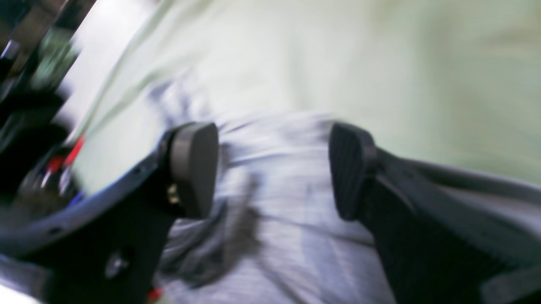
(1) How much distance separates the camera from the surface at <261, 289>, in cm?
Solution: 17.8cm
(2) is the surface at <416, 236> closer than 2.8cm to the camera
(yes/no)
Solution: No
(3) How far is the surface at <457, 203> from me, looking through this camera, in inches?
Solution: 2.4in
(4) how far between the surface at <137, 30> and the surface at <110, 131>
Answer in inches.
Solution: 12.5in
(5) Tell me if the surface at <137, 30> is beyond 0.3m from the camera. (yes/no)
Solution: Yes
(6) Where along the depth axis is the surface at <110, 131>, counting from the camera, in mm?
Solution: 450mm
